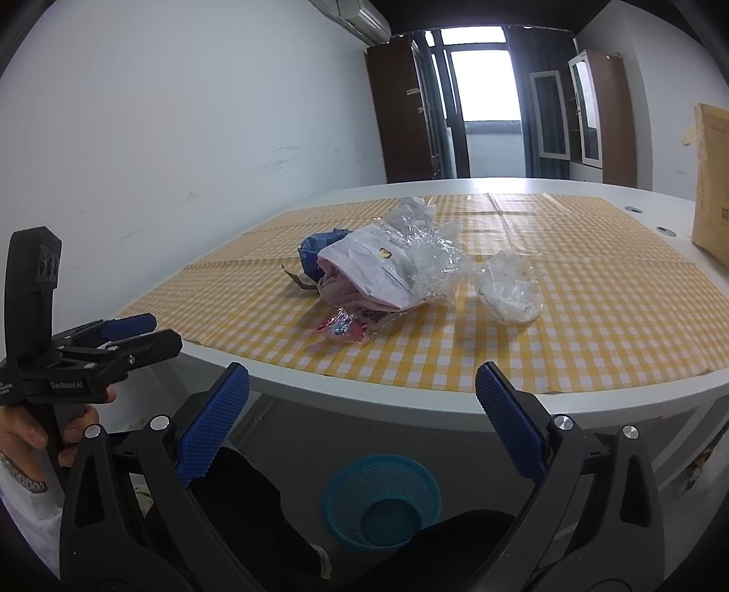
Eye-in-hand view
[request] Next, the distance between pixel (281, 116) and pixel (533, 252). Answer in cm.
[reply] 128.2 cm
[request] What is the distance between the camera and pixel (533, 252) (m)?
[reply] 0.399 m
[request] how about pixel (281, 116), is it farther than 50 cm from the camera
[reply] yep
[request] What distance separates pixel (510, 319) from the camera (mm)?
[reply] 237 mm
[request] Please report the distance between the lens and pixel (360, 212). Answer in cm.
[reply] 80.8 cm
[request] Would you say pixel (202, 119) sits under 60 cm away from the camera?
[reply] nope
